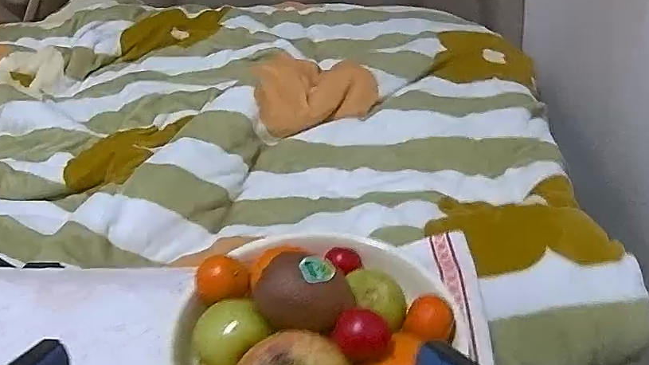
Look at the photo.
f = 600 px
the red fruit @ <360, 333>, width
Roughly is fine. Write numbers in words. three centimetres
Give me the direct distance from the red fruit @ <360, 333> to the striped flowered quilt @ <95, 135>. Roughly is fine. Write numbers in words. seventy-three centimetres
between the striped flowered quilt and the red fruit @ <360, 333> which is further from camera the striped flowered quilt
